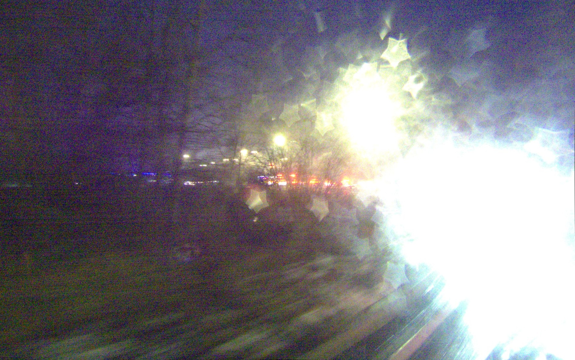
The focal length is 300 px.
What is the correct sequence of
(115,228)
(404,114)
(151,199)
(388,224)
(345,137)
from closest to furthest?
(115,228) < (151,199) < (388,224) < (404,114) < (345,137)

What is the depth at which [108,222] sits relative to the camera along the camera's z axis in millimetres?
4521

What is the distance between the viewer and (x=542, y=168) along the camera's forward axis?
6940 centimetres

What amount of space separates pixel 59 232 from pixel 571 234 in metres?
11.3

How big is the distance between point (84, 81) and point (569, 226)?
1267cm

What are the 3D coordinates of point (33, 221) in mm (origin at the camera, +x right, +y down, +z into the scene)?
(-3926, 674, 4662)

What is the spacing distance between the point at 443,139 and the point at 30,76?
58973 millimetres

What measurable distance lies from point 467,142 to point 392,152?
1936cm

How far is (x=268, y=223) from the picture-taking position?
783cm

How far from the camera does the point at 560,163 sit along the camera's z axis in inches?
2488

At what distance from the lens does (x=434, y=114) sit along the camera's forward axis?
7231 millimetres

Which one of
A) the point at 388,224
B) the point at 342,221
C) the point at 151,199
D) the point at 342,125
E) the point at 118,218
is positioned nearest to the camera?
the point at 118,218

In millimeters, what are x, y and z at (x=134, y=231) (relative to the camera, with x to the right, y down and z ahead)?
(-5927, 2091, 11845)

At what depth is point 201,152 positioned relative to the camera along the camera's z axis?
7650mm

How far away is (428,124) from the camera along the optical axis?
737 cm

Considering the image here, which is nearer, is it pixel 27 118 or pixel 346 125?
pixel 27 118

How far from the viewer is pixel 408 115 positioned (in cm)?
752

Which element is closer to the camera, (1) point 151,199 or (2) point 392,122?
(1) point 151,199

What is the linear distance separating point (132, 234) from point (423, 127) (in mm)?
10912

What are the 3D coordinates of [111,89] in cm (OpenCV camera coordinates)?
(-301, -147, 521)

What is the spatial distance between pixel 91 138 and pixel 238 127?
3749 mm

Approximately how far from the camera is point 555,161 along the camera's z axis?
214ft

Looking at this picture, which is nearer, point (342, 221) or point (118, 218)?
point (118, 218)
